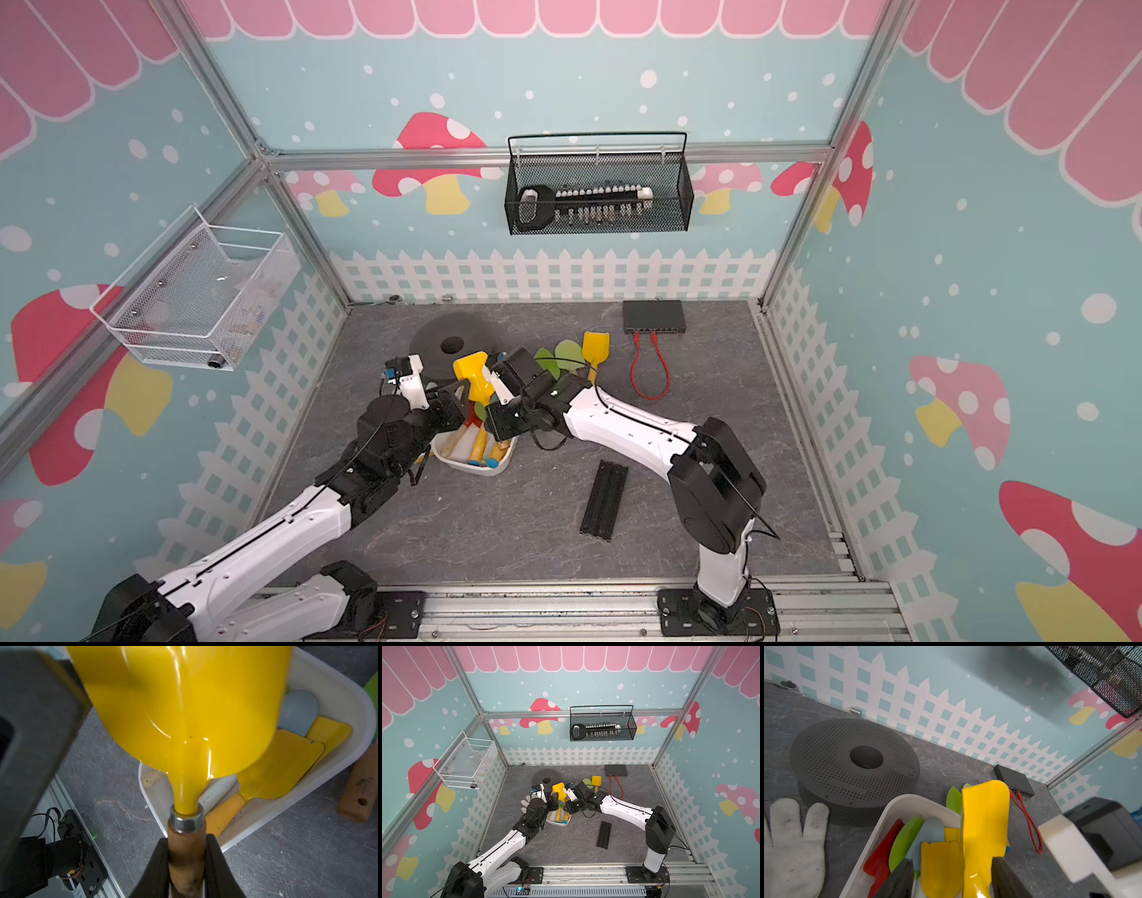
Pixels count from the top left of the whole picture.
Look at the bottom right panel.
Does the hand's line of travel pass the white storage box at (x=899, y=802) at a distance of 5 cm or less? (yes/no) no
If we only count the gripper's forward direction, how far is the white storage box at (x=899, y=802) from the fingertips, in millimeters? 151 mm along the approach axis.
